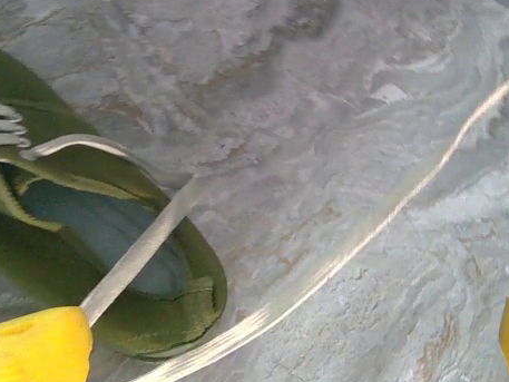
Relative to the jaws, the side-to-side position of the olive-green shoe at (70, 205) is 11.7 centimetres to the left.
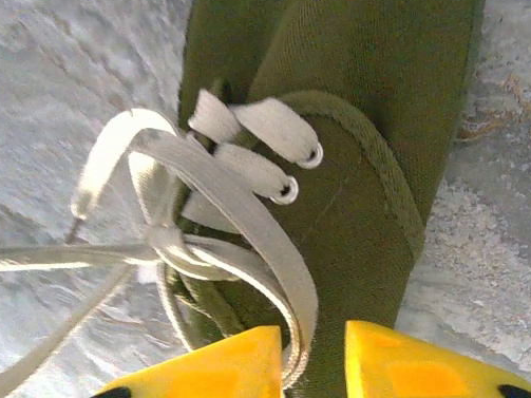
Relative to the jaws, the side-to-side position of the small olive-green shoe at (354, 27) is 1.1 centimetres to the right.
